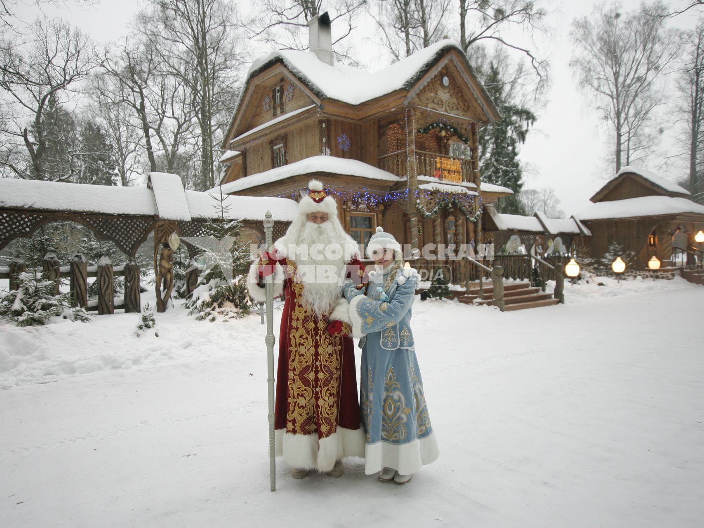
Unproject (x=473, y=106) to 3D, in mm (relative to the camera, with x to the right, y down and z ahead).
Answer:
(4402, -5710, 15170)

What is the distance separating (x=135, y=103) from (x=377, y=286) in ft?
75.0

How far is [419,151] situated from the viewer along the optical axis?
13310mm

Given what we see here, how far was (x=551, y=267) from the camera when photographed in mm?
13810

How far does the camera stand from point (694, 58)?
21.1 metres

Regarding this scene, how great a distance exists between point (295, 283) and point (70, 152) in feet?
64.7

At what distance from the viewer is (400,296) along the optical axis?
9.32 feet

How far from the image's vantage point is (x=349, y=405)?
9.65 feet

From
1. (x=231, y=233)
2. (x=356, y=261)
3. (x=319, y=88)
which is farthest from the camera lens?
(x=319, y=88)

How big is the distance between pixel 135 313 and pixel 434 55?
11466 mm

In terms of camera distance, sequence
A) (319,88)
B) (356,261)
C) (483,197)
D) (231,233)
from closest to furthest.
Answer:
(356,261), (231,233), (319,88), (483,197)

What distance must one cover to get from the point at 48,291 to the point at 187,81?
1652cm

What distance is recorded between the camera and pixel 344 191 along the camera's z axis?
12.8 metres

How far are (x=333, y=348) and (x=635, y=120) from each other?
92.8 ft

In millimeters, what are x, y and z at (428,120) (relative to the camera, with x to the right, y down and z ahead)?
(2649, -4985, 14433)

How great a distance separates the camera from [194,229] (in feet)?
33.9

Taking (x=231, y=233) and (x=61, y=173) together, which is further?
(x=61, y=173)

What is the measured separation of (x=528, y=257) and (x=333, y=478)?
13.7 m

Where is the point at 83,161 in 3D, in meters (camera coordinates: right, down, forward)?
(-12.65, -4.83, 18.97)

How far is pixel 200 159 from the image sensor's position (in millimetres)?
23689

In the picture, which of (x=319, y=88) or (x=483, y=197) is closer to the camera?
(x=319, y=88)

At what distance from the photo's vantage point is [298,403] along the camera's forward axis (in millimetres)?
2848
